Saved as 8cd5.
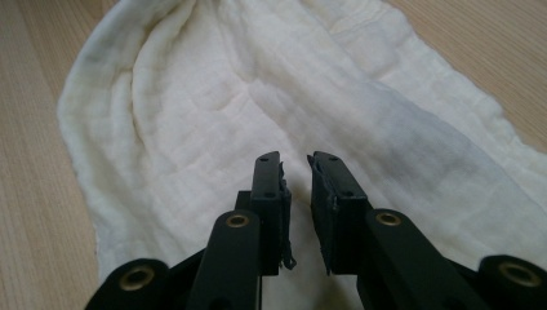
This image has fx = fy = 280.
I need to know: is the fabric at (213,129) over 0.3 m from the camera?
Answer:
No.
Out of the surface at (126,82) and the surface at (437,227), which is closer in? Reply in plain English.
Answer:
The surface at (437,227) is nearer the lens.
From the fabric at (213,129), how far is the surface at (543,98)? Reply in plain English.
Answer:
The distance is about 0.159 m.
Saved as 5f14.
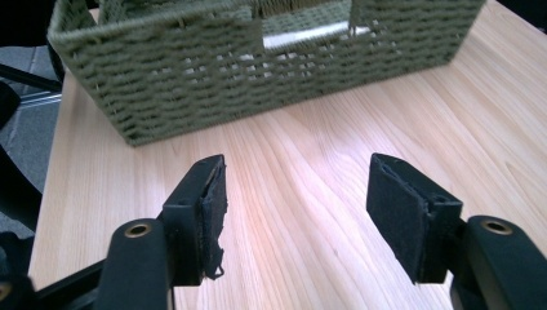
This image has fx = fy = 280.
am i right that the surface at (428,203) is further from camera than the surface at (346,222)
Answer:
No.
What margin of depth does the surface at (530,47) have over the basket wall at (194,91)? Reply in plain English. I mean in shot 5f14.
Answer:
That's about 0.096 m.
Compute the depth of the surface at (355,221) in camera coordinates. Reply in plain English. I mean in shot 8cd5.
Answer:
About 0.070 m from the camera.
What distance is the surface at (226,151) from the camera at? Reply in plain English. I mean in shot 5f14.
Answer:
Somewhere near 0.276 m.
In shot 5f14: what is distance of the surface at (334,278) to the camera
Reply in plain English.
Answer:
Approximately 0.209 m.
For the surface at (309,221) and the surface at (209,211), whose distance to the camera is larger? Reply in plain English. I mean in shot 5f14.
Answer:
The surface at (309,221) is the farther one.
